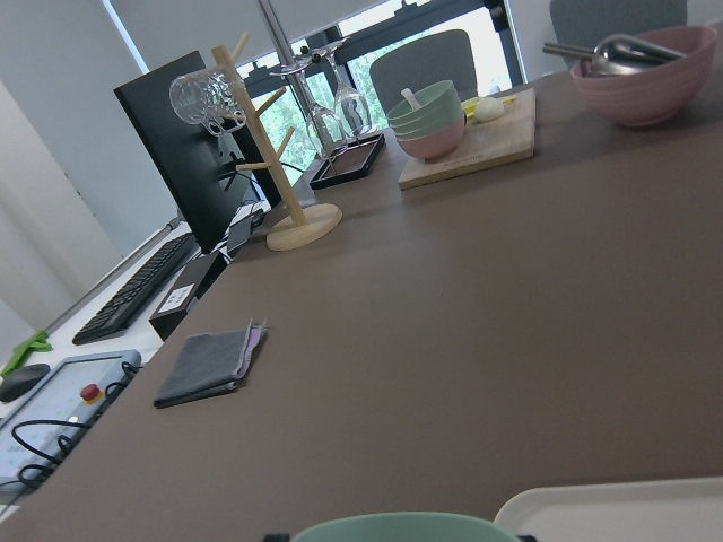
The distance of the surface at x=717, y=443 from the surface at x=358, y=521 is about 29.7 cm.
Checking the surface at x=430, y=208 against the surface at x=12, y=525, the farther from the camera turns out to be the surface at x=430, y=208.
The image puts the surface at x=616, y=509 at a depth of 33.9 cm.
